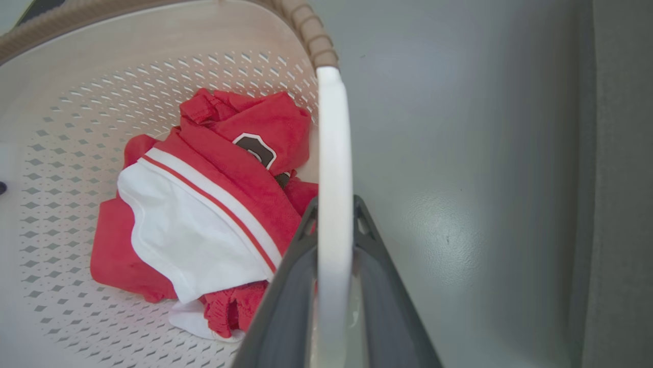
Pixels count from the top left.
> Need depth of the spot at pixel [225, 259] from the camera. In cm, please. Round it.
About 18 centimetres.
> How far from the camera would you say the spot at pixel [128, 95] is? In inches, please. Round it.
8 inches, roughly.
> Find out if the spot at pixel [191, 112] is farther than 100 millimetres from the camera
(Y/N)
Y.
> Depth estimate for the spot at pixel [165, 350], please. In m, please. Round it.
0.18 metres from the camera.
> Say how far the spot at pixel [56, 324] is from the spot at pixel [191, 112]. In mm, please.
Straight line: 196 millimetres.
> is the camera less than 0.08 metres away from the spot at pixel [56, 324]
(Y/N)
N.
